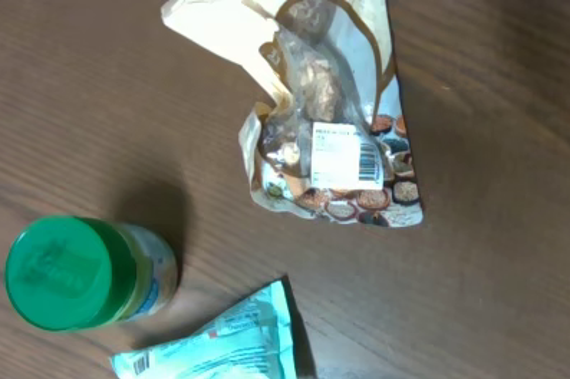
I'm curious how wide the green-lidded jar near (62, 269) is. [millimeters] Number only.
61
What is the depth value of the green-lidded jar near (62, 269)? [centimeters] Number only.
26
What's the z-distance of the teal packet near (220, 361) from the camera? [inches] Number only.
11
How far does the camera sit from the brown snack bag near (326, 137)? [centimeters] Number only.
29
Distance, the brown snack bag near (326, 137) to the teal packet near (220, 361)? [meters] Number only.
0.15
